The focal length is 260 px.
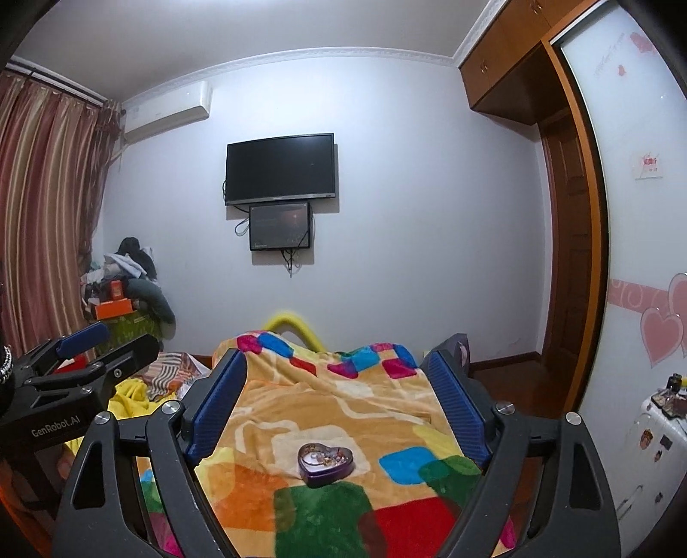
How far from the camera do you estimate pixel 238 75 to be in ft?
4.917

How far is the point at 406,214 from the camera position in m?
1.648

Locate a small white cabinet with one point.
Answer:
[644,434]

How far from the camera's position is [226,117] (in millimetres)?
1558

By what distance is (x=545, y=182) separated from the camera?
4.997ft

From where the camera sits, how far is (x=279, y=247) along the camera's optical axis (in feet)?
5.298

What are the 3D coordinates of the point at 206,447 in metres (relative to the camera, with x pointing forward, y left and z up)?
(0.084, 0.053, -0.067)

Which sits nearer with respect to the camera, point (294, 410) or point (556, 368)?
point (294, 410)

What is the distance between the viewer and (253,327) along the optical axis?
1.765 meters

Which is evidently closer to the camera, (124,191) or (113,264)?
(113,264)

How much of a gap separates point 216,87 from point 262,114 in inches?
21.61

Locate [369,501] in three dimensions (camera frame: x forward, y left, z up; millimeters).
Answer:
(304, -53, -335)

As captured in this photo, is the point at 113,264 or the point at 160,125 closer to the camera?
the point at 113,264

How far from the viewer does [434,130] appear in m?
1.557

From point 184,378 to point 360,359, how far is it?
80.8cm

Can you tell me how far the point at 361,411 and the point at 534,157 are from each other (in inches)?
90.99

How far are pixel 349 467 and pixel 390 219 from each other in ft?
4.933

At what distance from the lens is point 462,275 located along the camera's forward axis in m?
1.701
